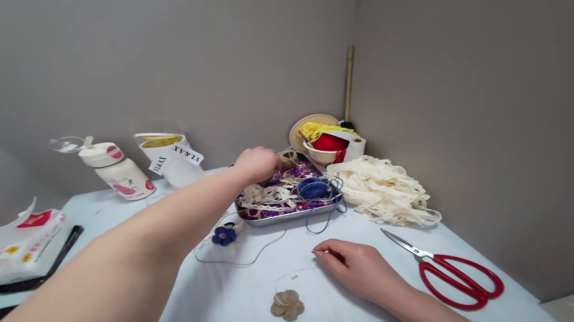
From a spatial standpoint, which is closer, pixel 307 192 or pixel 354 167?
pixel 307 192

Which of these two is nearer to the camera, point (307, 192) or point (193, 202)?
point (193, 202)

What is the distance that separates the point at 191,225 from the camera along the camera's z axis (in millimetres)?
227

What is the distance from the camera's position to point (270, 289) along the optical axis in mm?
296

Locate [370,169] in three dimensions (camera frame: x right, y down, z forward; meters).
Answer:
(0.160, 0.024, 0.461)

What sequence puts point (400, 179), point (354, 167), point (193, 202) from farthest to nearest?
point (354, 167) > point (400, 179) > point (193, 202)

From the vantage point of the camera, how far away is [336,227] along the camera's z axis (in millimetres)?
406

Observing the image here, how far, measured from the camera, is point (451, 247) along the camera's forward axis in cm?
35.1

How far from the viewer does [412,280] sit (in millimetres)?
305

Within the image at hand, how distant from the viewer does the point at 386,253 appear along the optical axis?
1.151ft

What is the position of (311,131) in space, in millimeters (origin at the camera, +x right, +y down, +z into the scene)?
(58, -92, 599)

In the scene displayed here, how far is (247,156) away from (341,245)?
0.839 ft

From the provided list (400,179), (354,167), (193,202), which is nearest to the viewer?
(193,202)

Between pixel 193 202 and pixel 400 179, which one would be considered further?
pixel 400 179

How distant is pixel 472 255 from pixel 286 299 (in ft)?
0.952

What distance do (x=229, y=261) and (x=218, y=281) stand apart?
1.67 inches

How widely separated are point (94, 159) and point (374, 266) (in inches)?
22.16

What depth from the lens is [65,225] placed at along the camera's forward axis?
0.417 m

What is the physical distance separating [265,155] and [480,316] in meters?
0.420

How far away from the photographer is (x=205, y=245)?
0.383 metres

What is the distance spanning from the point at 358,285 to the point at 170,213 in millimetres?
245

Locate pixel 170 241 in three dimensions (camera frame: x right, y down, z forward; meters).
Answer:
(-0.110, 0.101, 0.195)

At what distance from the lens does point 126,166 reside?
19.58 inches
